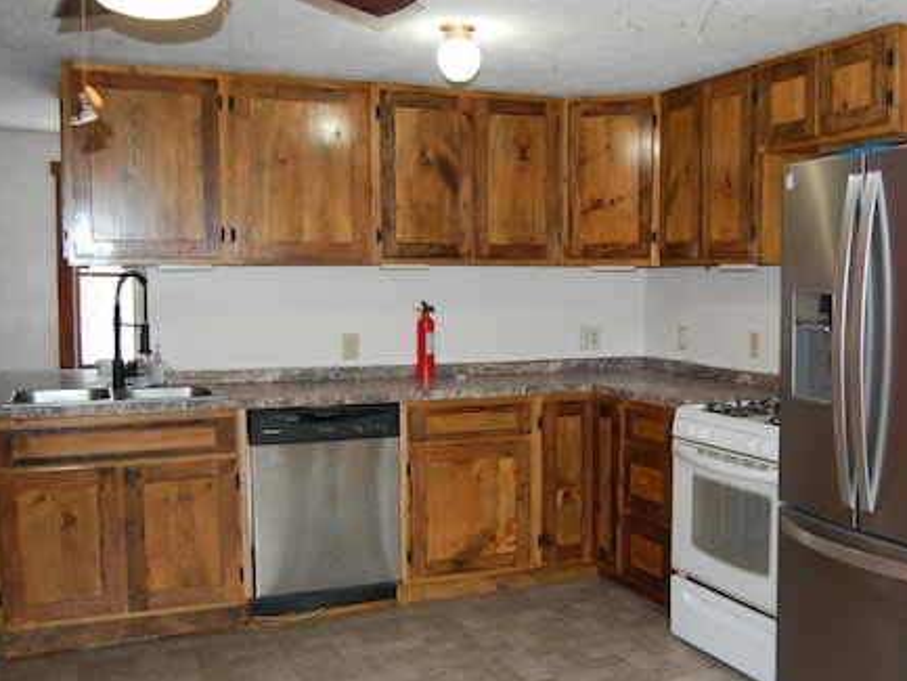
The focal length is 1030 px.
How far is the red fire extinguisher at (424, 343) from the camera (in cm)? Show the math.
Endpoints: (425, 301), (425, 385)
Actual span ≈ 39.5 cm
Span in the image = 385 - 301 = 84 px
Depth = focal length · actual span / span in the image = 1030 · 39.5 / 84 = 484.3 cm
